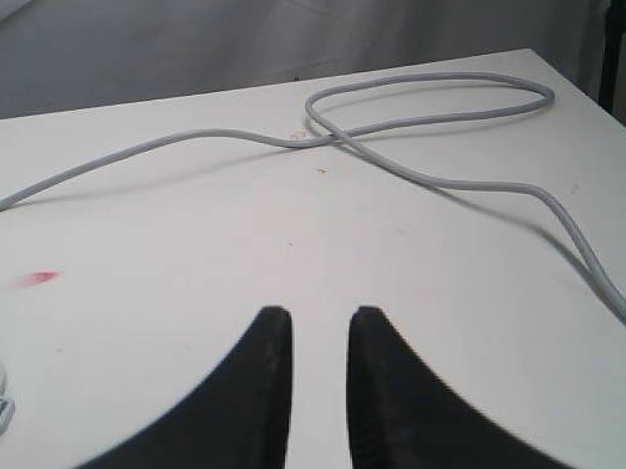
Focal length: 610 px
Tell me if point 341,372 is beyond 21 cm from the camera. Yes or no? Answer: Yes.
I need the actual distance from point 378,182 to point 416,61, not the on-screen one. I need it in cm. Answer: 57.3 cm.
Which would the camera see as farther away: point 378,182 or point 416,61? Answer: Point 416,61.
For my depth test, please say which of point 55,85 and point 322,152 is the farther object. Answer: Point 55,85.
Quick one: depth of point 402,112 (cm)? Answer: 57.5 cm.
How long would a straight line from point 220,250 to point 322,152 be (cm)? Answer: 14.7 cm.
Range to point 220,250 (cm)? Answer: 43.0 cm.
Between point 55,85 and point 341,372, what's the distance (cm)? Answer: 77.2 cm.
